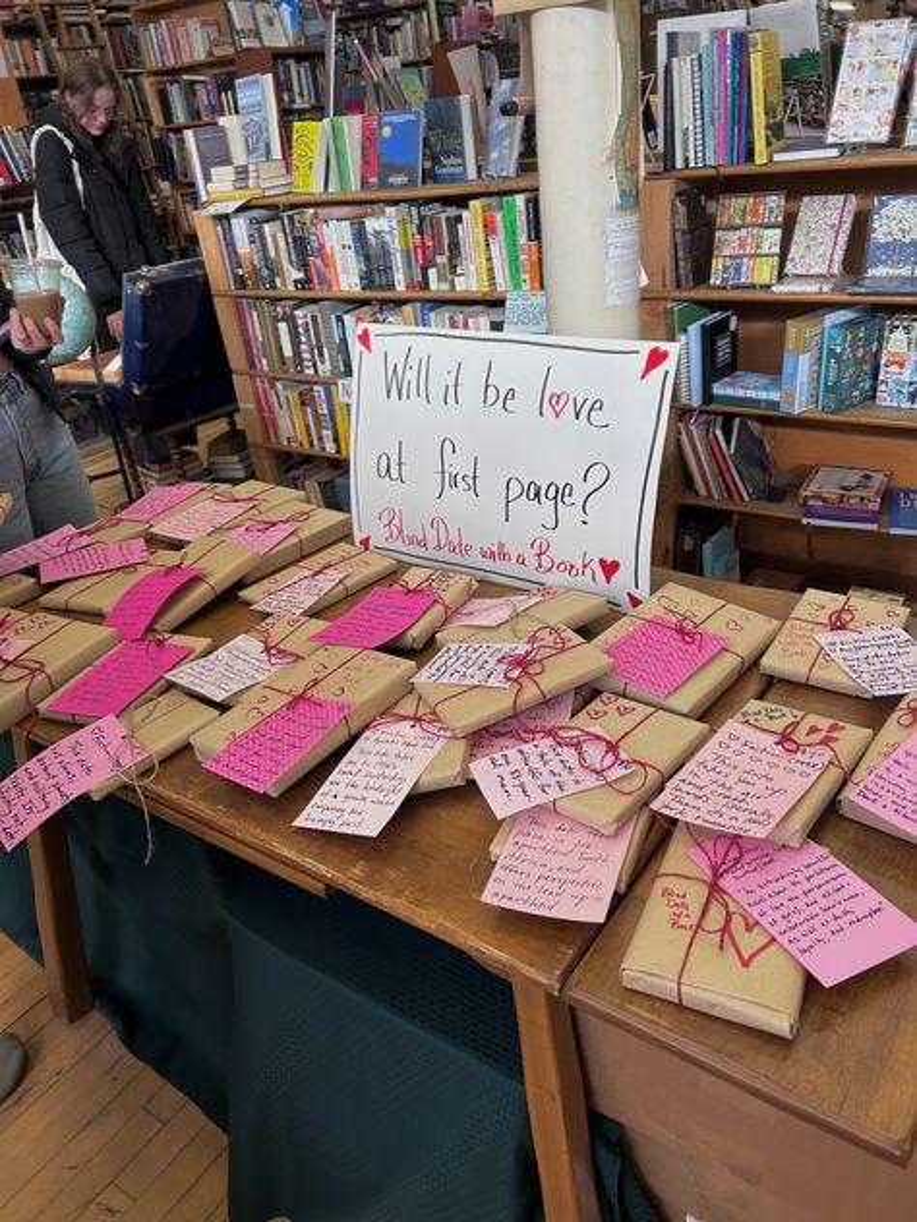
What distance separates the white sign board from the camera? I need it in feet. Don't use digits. Five feet
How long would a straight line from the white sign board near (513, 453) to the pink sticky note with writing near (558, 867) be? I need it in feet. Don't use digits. Two feet
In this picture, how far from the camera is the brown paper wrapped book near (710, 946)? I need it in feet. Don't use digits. Three feet
